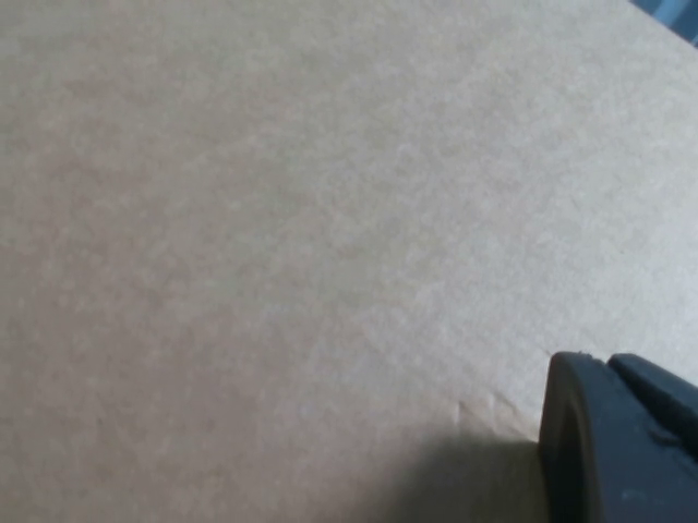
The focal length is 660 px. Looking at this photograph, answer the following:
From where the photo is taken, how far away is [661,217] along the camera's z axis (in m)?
0.203

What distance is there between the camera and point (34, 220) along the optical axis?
14.6 cm

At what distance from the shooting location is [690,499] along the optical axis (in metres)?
0.072

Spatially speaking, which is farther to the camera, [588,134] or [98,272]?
[588,134]

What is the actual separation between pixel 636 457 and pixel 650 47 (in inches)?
8.80

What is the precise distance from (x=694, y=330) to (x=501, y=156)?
0.236 ft

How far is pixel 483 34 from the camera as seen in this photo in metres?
0.232

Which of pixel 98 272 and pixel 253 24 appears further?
pixel 253 24

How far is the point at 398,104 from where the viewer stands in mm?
200

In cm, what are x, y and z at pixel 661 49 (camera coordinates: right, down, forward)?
(12.4, -8.6, 25.9)

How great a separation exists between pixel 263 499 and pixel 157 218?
6.9 centimetres

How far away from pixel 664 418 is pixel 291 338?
78 mm

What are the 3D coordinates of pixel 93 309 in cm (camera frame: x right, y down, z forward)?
(-5.2, 0.8, 13.8)

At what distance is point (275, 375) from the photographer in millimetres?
141

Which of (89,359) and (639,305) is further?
(639,305)

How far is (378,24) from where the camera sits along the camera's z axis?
0.219m

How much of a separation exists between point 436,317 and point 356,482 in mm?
47

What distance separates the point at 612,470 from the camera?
79mm

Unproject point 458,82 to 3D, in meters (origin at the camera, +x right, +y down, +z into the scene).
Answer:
(0.038, -0.061, 0.214)

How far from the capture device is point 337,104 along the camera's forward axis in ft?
0.633
